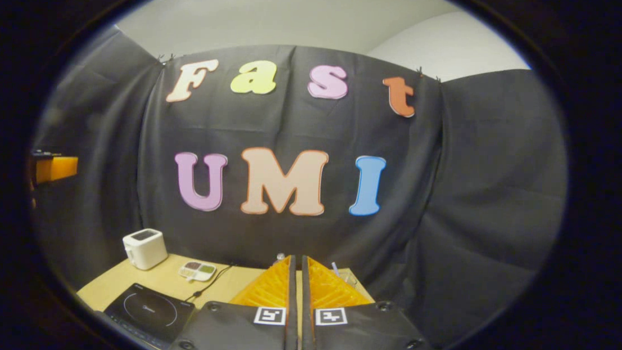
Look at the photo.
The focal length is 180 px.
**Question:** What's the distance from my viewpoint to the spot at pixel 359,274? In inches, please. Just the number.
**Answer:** 34.0

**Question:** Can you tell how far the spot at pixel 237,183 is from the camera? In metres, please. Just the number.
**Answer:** 0.749

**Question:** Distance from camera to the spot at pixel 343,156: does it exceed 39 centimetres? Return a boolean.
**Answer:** True

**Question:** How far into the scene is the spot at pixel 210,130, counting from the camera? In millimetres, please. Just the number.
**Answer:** 718

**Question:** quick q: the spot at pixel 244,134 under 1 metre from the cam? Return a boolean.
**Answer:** True

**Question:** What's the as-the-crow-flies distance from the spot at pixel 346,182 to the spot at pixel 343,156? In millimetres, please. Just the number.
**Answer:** 138

